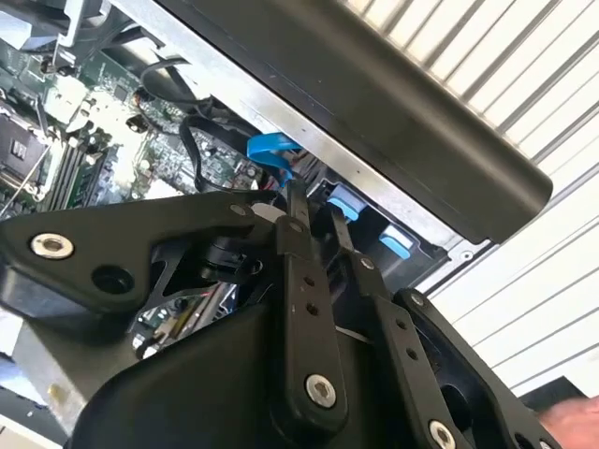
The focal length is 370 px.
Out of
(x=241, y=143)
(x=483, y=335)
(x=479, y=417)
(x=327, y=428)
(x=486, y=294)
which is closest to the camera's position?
(x=327, y=428)

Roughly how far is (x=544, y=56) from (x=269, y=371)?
300mm

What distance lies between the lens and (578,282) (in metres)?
0.33

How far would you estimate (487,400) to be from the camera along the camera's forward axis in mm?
86

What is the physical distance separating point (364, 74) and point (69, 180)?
33.5 centimetres

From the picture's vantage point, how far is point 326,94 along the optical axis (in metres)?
0.14

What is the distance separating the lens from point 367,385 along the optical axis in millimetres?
80

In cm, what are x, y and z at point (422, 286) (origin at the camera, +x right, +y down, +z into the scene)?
(6.0, 3.1, 17.9)

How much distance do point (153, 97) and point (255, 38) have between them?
21.0 centimetres

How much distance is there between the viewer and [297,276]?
0.09 m

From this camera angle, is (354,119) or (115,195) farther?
(115,195)

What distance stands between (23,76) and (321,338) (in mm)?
390

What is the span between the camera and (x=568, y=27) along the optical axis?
9.87 inches

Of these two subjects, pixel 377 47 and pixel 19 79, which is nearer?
pixel 377 47

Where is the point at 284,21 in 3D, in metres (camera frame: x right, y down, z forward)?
(-0.005, -0.073, 0.133)

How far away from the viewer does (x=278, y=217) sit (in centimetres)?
12.4

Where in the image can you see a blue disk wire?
(272, 146)

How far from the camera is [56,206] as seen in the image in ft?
1.28
